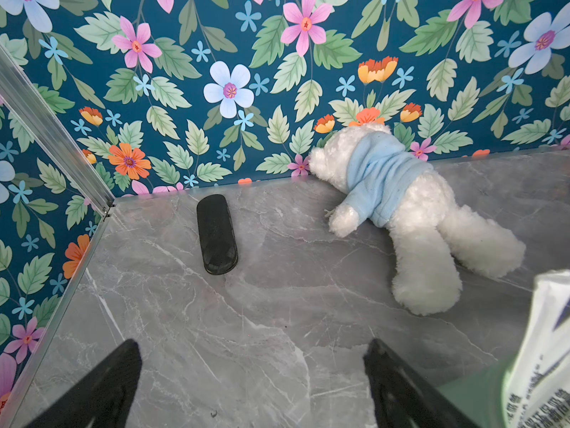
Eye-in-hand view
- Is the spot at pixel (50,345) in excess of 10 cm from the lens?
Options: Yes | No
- Yes
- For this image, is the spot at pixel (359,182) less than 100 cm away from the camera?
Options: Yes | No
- Yes
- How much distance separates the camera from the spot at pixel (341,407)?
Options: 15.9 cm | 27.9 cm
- 27.9 cm
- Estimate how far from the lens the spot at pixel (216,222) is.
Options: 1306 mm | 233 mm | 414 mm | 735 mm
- 414 mm
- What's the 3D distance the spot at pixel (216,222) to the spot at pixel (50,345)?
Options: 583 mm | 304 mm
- 304 mm
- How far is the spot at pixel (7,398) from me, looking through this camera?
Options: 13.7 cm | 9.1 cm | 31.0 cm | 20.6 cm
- 31.0 cm
